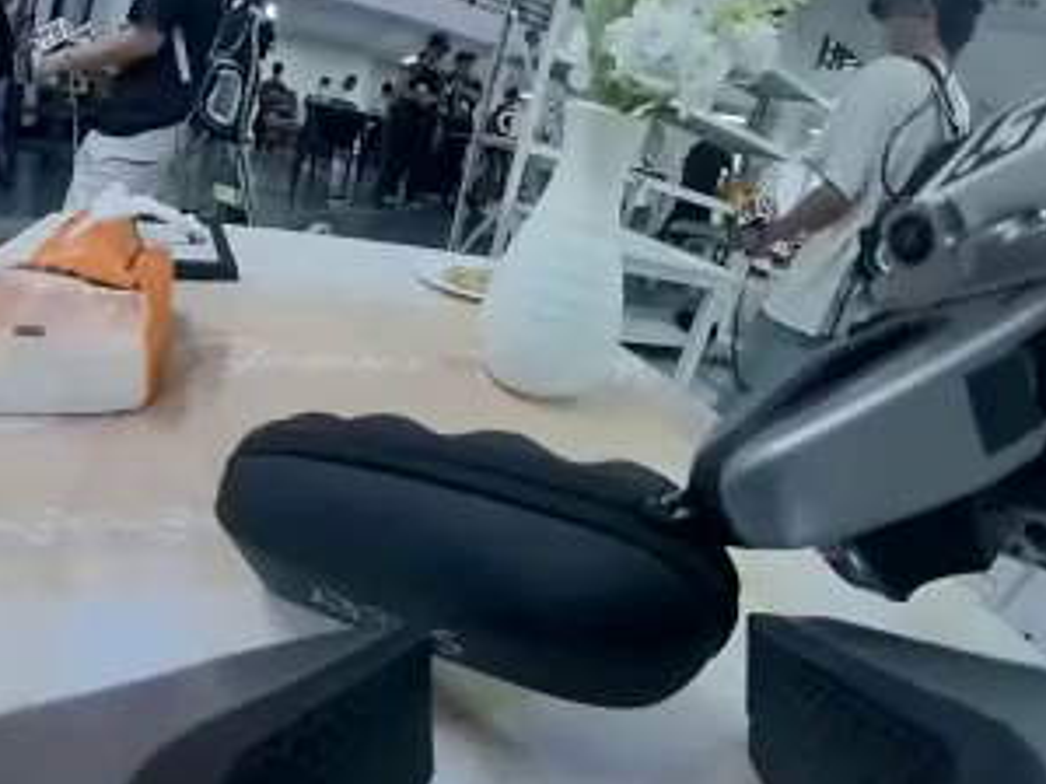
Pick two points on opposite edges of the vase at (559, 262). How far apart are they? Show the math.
True size ≈ 20.1 cm
Opposite edges: (544, 395), (578, 100)
Size in the image = √((578 − 544)² + (395 − 100)²) = 297 px
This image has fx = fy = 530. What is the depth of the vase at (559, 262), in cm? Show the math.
Distance = focal length × true size ÷ size in the image = 530 × 20.1 ÷ 297 = 35.9 cm
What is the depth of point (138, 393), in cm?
21.5
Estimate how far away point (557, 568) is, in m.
0.102
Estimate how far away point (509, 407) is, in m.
0.353
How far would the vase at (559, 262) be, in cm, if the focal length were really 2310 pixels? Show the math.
Distance = focal length × true size ÷ size in the image = 2310 × 20.1 ÷ 297 = 156.3 cm
